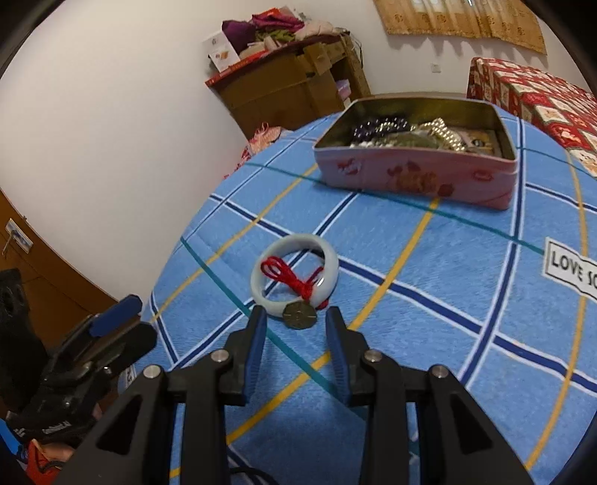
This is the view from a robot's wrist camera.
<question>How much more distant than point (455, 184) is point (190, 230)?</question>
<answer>15.4 centimetres</answer>
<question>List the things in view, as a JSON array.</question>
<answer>["gripper", "pale bangle", "red cord", "bronze coin charm", "open pink tin", "beaded jewelry", "blue plaid cloth", "cardboard box", "patterned curtain", "red and white patterned cloth", "brown door"]</answer>
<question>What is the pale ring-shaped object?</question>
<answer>It looks like a pale bangle with a red cord tied to it.</answer>
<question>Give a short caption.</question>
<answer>Robot gripper reaching for a bangle on a bed</answer>
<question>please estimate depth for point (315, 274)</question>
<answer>17.3 centimetres</answer>
